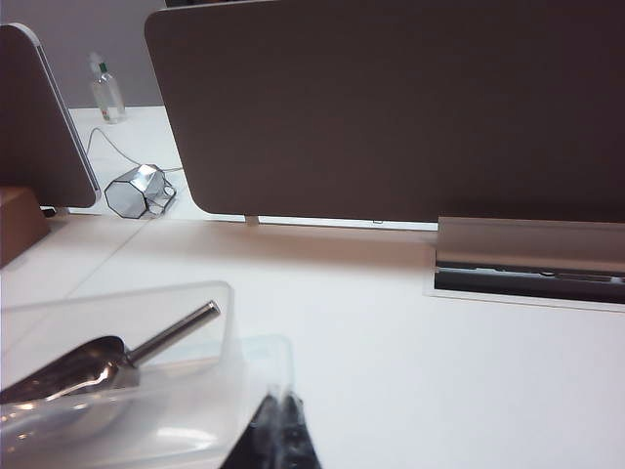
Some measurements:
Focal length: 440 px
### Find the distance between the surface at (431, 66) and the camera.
54.3 centimetres

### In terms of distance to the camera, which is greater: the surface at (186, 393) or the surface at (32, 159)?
The surface at (32, 159)

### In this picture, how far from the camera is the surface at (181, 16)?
58.7 centimetres

